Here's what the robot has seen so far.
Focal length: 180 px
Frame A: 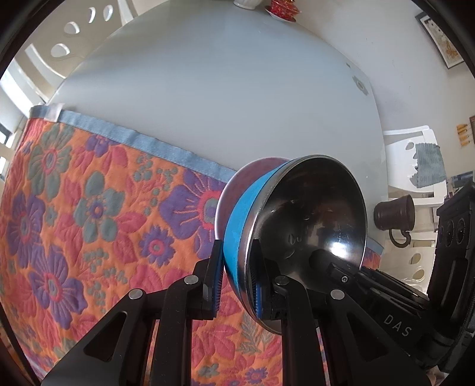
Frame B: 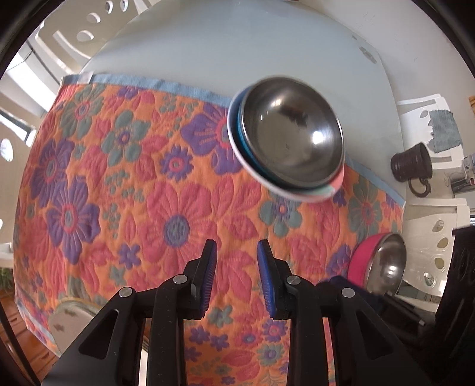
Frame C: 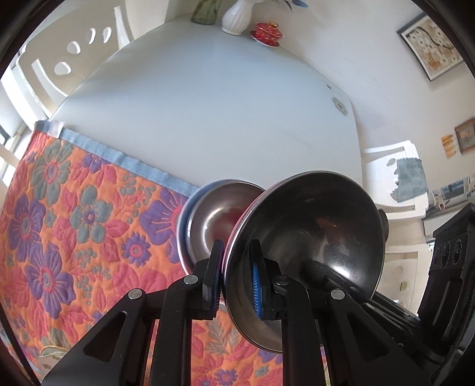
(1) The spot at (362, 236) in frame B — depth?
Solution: 23.7 cm
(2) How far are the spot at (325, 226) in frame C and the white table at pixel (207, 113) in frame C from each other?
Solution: 27.2 cm
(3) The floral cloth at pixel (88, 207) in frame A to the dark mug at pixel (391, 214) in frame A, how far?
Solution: 50.5 cm
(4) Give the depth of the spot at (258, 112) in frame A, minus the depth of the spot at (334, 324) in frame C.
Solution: 20.2 cm
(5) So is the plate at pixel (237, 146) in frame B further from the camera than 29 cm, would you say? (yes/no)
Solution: no
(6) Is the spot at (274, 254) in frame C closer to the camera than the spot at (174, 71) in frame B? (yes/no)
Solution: yes
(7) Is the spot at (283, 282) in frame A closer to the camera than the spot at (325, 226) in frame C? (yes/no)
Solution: yes
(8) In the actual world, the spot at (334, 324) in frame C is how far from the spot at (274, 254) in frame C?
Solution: 9.0 cm
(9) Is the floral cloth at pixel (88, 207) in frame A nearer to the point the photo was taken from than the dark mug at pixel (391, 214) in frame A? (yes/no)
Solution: yes
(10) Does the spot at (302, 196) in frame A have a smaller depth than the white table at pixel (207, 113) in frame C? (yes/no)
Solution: yes
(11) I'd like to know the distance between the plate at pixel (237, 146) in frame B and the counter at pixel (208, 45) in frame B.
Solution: 24.9 cm
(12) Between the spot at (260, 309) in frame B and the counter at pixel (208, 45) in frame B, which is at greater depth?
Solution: the counter at pixel (208, 45) in frame B
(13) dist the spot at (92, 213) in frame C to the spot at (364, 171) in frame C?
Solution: 88.7 cm
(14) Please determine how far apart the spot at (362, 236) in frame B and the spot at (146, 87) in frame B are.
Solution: 40.1 cm
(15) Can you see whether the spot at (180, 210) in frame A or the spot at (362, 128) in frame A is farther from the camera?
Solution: the spot at (362, 128) in frame A
